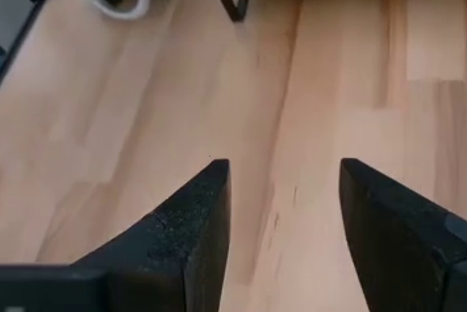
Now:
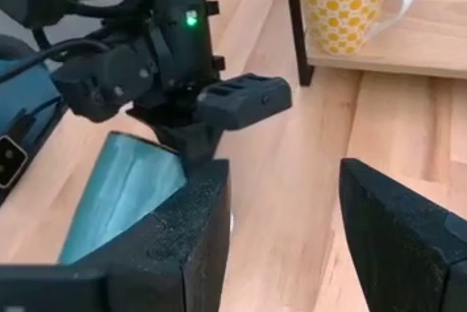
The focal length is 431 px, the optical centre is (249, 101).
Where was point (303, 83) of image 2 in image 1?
[235, 19]
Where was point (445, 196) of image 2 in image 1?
[402, 124]
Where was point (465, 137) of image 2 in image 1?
[423, 49]
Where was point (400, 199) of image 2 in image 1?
on the gripper
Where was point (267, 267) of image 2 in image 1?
hidden
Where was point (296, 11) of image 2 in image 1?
out of view
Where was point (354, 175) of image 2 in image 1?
on the gripper
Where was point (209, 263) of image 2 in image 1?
on the gripper
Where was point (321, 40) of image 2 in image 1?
out of view
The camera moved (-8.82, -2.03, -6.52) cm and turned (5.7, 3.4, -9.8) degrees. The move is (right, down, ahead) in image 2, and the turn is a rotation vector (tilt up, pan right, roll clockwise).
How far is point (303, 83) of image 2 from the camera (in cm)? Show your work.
Match in image 1: (235, 19)
Lens distortion: small
Without the rotation = (235, 19) rotated by (-5.7, -3.4, 9.8) degrees = (220, 59)
Parallax in x = 220 - 303 = -83 px
Pixels from centre = 220 - 249 = -29 px
Depth = (focal length × move right - pixels from centre × move ahead) / parallax = (431 × (-8.82) - (-29) × (-6.52)) / (-83) = (-3801.42 - 189.08) / (-83) = -3990.5 / (-83) = 48.1 cm
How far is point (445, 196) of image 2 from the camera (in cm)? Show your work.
Match in image 1: (402, 124)
Lens distortion: small
Without the rotation = (402, 124) rotated by (-5.7, -3.4, 9.8) degrees = (366, 190)
Parallax in x = 366 - 445 = -79 px
Pixels from centre = 366 - 249 = 117 px
Depth = (focal length × move right - pixels from centre × move ahead) / parallax = (431 × (-8.82) - 117 × (-6.52)) / (-79) = (-3801.42 - (-762.84)) / (-79) = -3038.58 / (-79) = 38.5 cm
